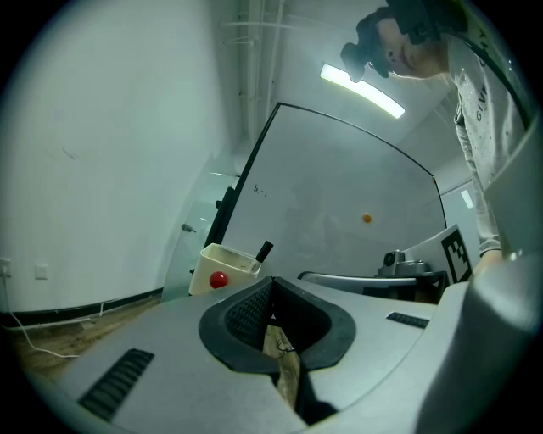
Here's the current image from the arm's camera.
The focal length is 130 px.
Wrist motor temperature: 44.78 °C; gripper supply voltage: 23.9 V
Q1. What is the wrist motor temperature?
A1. The wrist motor temperature is 44.78 °C.

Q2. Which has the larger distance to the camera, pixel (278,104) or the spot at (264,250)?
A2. Pixel (278,104)

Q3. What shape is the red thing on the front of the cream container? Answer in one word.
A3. Round

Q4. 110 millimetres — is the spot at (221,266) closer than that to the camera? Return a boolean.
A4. False

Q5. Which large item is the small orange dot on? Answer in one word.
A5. Whiteboard

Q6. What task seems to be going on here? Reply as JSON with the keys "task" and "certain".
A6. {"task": "a person seems to be operating or demonstrating with a gripper near a whiteboard", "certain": false}

